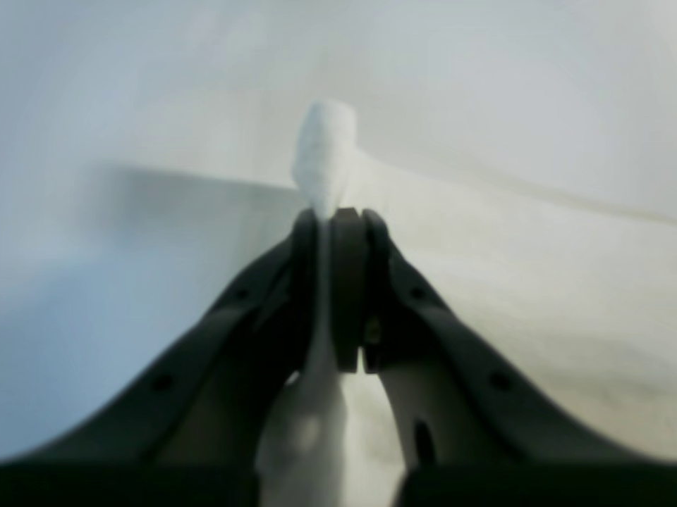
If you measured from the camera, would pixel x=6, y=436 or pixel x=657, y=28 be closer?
pixel x=6, y=436
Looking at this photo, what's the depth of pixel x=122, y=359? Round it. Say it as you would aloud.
fourteen centimetres
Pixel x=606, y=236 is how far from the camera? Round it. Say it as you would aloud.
eighteen centimetres
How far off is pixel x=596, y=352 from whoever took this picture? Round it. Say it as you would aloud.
seventeen centimetres
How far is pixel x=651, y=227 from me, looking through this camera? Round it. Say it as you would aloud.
nineteen centimetres
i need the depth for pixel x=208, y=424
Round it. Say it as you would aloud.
six centimetres
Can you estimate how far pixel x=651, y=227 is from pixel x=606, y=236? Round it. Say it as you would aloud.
three centimetres
